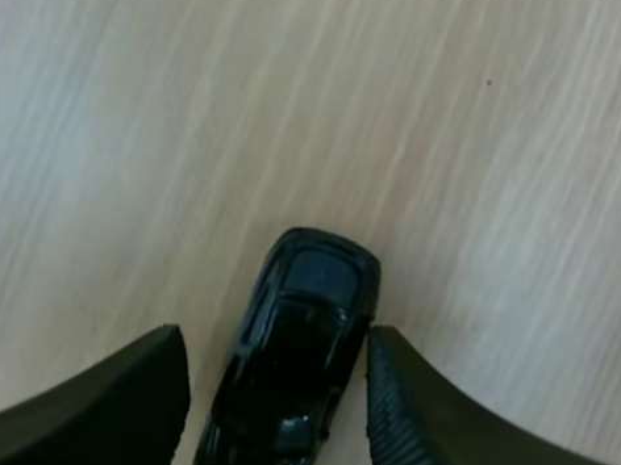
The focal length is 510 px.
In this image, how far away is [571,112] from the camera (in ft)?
0.422

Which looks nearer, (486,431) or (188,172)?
(486,431)

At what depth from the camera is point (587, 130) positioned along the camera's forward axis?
129 millimetres

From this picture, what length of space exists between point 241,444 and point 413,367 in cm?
4.6

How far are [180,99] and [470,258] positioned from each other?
85 millimetres

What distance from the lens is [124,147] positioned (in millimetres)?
131

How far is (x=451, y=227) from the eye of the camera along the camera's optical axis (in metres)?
0.131

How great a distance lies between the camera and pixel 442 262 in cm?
13.1

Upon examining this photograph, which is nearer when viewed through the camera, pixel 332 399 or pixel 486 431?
pixel 486 431

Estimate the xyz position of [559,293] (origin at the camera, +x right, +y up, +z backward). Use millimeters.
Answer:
(66, -16, -131)

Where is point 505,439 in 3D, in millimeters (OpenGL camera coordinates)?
(28, -29, -72)

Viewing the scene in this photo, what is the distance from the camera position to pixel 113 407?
0.311 feet

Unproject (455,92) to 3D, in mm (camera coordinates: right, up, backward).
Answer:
(38, 36, -129)

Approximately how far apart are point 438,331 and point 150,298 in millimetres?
75

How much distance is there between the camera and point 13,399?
5.32 inches

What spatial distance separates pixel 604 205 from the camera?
0.426ft

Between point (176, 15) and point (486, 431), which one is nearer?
point (486, 431)

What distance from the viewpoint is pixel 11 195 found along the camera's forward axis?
13.2 cm

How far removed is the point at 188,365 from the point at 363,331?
4.7 cm
